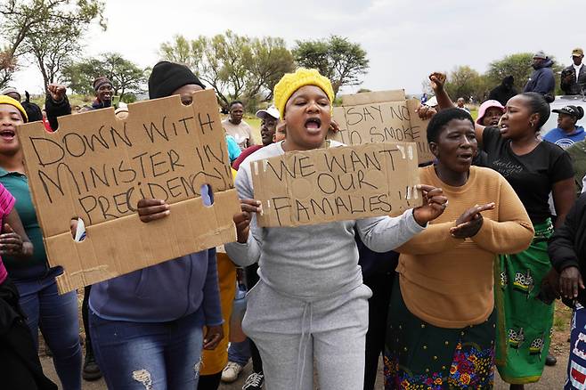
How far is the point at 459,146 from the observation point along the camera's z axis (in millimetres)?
2316

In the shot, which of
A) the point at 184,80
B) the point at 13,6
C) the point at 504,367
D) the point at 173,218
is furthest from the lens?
the point at 13,6

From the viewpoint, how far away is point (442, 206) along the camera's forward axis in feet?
6.25

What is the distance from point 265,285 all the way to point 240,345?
5.74 ft

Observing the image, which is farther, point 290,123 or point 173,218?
point 290,123

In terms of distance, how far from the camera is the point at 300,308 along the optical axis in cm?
204

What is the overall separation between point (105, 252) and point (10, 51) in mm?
28726

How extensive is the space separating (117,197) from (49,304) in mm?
1562

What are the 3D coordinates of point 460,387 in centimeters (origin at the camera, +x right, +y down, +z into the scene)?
(91, 105, 243)

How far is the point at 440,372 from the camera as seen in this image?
95.3 inches

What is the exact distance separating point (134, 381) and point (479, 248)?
5.72 ft

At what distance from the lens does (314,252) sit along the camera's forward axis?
2000 mm

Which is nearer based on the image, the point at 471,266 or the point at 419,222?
the point at 419,222

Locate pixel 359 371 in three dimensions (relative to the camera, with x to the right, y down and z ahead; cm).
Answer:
(30, 80, 203)

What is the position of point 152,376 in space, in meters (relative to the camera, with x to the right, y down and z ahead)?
(-0.58, 0.75, 1.85)

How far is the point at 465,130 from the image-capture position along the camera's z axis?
2.35 meters

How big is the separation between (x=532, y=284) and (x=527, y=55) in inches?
2568

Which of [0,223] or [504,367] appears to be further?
[504,367]

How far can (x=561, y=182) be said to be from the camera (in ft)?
9.71

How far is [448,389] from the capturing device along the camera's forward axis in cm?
244

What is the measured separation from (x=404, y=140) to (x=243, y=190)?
168cm

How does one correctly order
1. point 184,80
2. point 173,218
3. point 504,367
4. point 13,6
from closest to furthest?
point 173,218 < point 184,80 < point 504,367 < point 13,6

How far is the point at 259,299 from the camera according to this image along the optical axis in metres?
2.11
